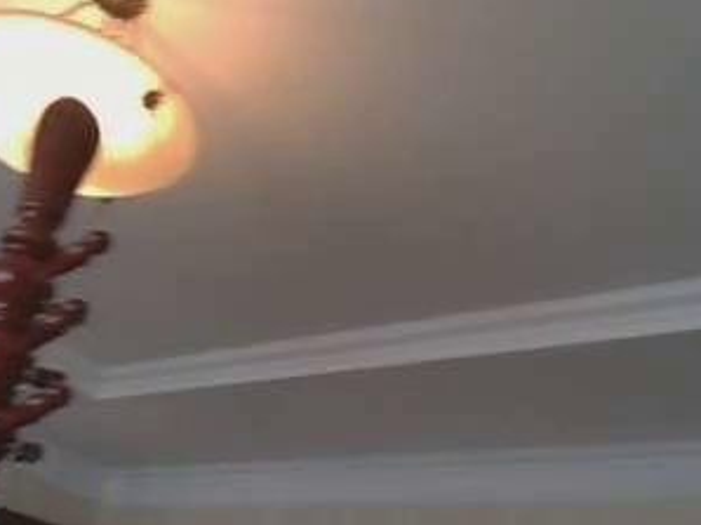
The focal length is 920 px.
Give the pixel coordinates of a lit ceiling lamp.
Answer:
(52, 85)

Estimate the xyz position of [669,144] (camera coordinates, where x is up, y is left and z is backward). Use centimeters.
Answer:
(28.9, -80.0, -236.4)

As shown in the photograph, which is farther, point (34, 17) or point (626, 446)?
point (626, 446)

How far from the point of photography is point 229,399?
407.4 centimetres

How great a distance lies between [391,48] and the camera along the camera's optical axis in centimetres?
223.6

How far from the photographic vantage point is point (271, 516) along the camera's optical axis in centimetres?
475.0

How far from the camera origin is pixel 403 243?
2971 mm

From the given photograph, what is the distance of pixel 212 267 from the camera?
332.3 centimetres

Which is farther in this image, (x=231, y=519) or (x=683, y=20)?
(x=231, y=519)

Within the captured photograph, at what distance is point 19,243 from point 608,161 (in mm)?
1745

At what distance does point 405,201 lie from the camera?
9.089ft

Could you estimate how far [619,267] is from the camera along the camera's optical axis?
2873 millimetres

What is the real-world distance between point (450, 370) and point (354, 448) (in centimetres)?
113.4

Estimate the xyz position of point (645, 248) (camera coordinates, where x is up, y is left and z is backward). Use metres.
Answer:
(0.036, -0.879, -2.773)

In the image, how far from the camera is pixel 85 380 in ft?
14.123

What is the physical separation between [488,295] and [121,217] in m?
1.268

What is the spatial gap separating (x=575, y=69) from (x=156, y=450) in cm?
352.3
